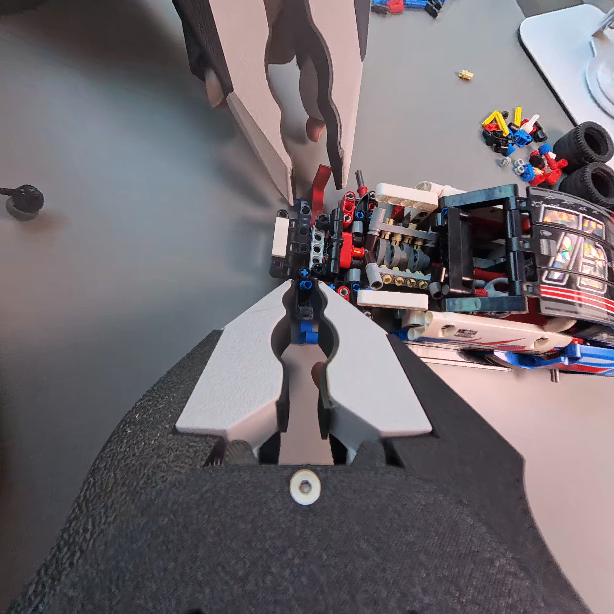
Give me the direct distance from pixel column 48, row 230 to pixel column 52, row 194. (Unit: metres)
Around 0.023 metres.
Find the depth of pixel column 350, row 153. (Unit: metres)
Around 0.164 metres.
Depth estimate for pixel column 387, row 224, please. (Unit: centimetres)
Around 15.6 centimetres.
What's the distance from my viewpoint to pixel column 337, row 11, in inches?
Around 5.0 inches.
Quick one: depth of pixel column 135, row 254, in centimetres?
Around 15.8 centimetres.
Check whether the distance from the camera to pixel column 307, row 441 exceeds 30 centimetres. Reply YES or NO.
NO.
